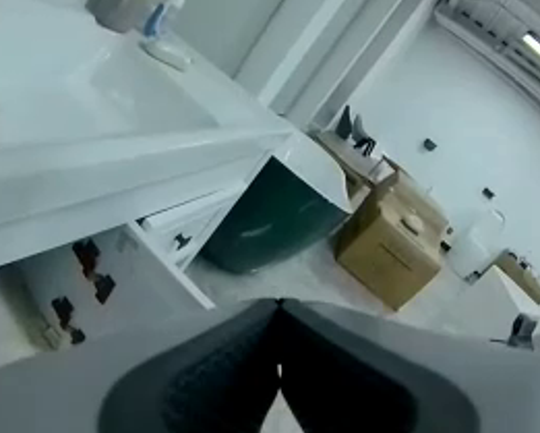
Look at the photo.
the point at (344, 226) vs the point at (147, 5) depth delta: 197 centimetres
the point at (450, 270) vs the point at (158, 220) depth delta: 338 centimetres
the point at (147, 5) ↔ the point at (158, 220) distance: 49 centimetres
point-to-point distance the point at (450, 270)–the point at (356, 104): 248 centimetres
the point at (501, 102) to the point at (483, 9) dist: 138 centimetres
the point at (356, 104) z-depth: 360 centimetres
greater camera distance (the point at (501, 102), the point at (483, 9)): the point at (501, 102)
